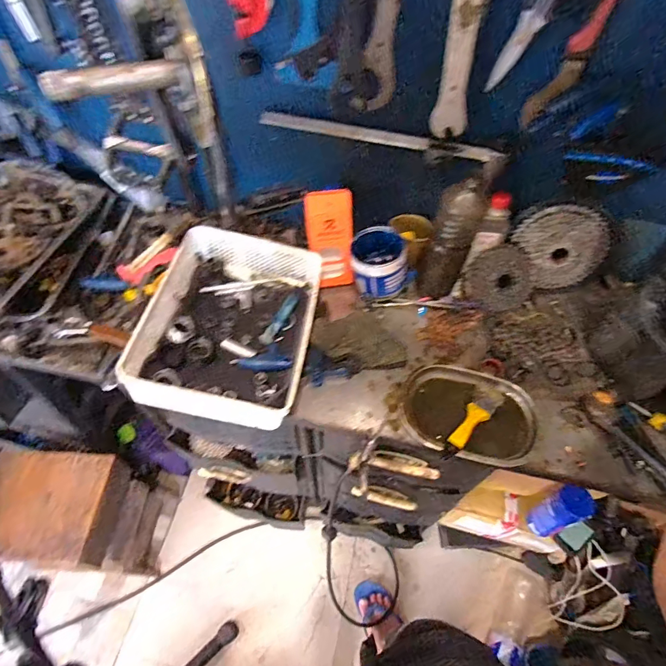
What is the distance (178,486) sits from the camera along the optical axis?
142.3 centimetres

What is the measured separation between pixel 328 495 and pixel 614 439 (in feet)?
2.742

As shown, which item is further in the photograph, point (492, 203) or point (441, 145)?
point (492, 203)

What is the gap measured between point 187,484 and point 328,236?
3.454 ft

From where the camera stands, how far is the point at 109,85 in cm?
38.4

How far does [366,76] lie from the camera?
2.030ft

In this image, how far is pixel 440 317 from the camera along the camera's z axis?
80.3 centimetres

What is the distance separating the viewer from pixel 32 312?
76.3 cm

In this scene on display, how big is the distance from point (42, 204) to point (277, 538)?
112.3 cm

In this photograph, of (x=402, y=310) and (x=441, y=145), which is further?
(x=402, y=310)

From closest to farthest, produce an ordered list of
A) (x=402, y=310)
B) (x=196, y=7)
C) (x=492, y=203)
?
1. (x=196, y=7)
2. (x=492, y=203)
3. (x=402, y=310)

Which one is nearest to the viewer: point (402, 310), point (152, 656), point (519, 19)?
point (519, 19)

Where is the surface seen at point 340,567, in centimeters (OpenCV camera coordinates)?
(2.4, 72.6, 130.1)

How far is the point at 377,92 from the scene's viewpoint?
0.633 metres

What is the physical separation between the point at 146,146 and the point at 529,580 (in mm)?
1483

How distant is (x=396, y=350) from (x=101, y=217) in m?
0.680

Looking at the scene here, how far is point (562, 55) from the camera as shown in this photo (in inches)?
21.43

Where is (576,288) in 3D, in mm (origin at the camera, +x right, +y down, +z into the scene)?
(473, -87, 818)

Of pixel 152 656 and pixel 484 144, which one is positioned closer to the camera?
pixel 484 144

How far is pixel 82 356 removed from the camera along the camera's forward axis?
727 millimetres

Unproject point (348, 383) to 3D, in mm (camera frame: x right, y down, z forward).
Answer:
(27, 86, 717)

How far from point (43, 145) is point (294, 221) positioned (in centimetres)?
48.3

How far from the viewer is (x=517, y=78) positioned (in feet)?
1.870
